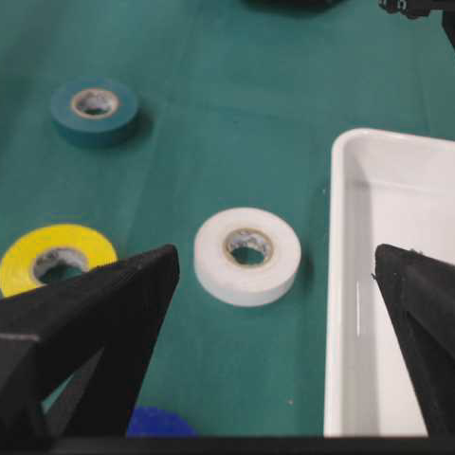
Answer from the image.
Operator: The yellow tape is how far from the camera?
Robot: That's 39.4 centimetres.
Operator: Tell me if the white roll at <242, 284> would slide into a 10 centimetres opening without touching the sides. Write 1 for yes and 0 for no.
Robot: 1
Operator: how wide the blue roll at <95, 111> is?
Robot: About 6.8 centimetres.
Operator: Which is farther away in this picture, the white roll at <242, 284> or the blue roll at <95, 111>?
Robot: The blue roll lies farther out.
